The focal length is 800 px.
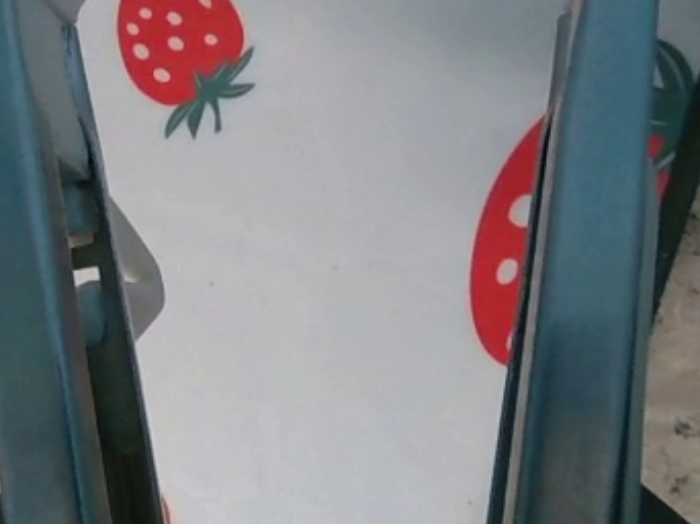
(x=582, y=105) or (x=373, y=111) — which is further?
(x=373, y=111)

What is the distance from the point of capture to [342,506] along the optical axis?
0.20 metres

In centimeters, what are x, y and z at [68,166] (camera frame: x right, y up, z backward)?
(-3.0, 1.0, -8.5)

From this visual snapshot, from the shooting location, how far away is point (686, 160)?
0.17 metres

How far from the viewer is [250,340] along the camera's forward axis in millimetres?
203

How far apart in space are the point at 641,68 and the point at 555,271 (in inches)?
0.79

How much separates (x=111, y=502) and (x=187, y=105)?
133 mm

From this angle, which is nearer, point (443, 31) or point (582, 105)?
point (582, 105)

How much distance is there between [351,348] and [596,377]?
13.2 cm

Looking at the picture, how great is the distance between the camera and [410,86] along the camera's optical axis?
19.2cm

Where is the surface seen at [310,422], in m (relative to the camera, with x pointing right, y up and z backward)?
(-0.010, -0.040, -0.203)

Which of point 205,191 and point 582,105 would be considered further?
point 205,191

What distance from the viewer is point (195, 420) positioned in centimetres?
20.6

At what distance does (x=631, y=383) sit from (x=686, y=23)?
0.437 ft

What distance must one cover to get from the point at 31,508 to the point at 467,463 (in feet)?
0.47

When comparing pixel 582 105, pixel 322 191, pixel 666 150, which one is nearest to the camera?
pixel 582 105

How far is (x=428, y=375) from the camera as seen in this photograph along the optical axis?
0.648ft

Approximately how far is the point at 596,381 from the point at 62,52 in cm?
6.5

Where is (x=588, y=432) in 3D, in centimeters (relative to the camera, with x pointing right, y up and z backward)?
(2.0, -1.4, -6.9)

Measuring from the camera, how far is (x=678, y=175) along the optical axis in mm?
175

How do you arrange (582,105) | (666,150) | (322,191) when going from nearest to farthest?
(582,105)
(666,150)
(322,191)

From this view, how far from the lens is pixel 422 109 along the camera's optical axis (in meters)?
0.19

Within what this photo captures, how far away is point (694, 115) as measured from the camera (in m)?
0.17
